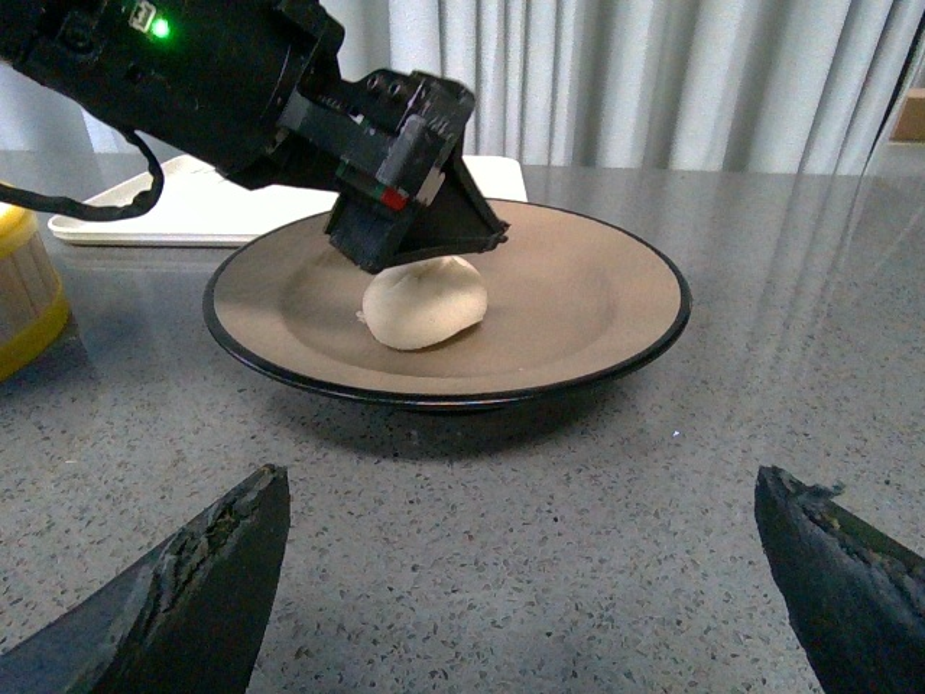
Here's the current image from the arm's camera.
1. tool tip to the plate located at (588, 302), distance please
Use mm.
209mm
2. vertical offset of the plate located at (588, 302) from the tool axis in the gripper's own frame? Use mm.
56mm down
